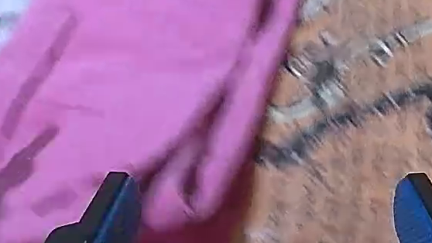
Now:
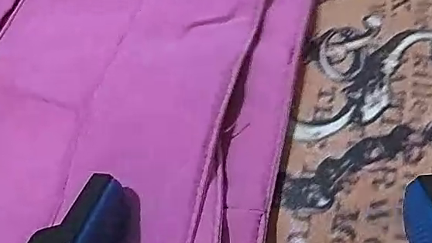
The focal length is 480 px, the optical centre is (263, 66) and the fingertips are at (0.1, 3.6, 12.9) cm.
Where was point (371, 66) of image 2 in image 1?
[329, 70]
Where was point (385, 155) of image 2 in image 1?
[341, 127]
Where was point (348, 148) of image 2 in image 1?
[315, 125]
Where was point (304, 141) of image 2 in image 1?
[282, 121]
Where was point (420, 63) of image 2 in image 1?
[364, 64]
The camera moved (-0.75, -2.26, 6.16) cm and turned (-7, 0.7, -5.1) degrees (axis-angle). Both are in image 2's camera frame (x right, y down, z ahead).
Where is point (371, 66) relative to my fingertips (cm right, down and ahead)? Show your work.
Match in image 1: (329, 70)
Lens distortion: small
Corrected for the turn = (329, 70) rotated by (7, -0.7, 5.1) degrees = (325, 17)
Shift in y = 17 - 66 = -49 px
Pixels from centre = 17 - 66 = -49 px
Depth = (focal length · move down - pixels from centre · move ahead) / shift = (480 · (-2.26) - (-49) · 6.16) / (-49) = (-1084.8 - (-301.84)) / (-49) = -782.96 / (-49) = 16.0 cm
Right of the camera = (x - centre x) · depth / focal length = (371 - 263) · 16.0 / 480 = 3.6 cm
Down from the camera = (y - centre y) · depth / focal length = (66 - 66) · 16.0 / 480 = 0.0 cm
From the fingertips = (right, down, depth) - fingertips = (3.6, 0.0, 16.0) - (0.1, 3.6, 12.9) = (3.5, -3.6, 3.1) cm
Would closing now pinch that exact spot? no
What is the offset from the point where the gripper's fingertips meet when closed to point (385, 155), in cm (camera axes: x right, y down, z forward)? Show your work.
Match in image 1: (341, 127)
Lens distortion: small
Corrected for the turn = (341, 127) rotated by (7, -0.7, 5.1) degrees = (331, 74)
Shift in y = 74 - 155 = -81 px
Pixels from centre = 74 - 66 = 8 px
Depth = (focal length · move down - pixels from centre · move ahead) / shift = (480 · (-2.26) - 8 · 6.16) / (-81) = (-1084.8 - 49.28) / (-81) = -1134.08 / (-81) = 14.0 cm
Right of the camera ≈ 3.7 cm
Down from the camera ≈ 2.7 cm
From the fingertips = (right, down, depth) - fingertips = (3.7, 2.7, 14.0) - (0.1, 3.6, 12.9) = (3.6, -0.9, 1.1) cm
Would closing now pinch that exact spot? maybe
